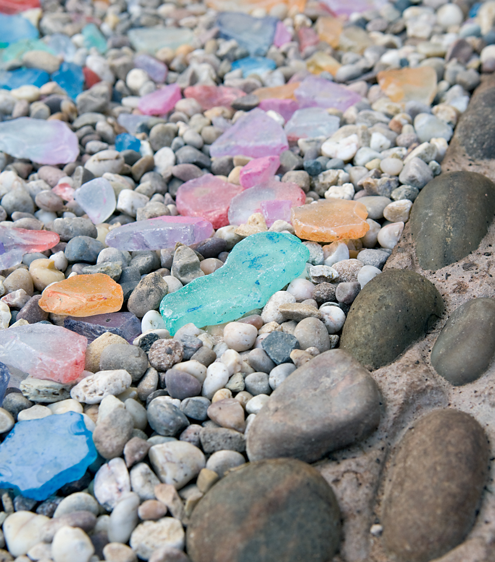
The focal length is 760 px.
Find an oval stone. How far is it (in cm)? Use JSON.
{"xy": [316, 410], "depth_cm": 42.2}
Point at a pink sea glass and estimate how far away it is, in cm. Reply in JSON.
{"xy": [159, 233], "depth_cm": 54.4}
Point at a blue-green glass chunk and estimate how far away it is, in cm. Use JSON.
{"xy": [237, 281], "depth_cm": 50.9}
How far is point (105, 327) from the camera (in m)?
0.492
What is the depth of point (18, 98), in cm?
70.9
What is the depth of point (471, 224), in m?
0.524
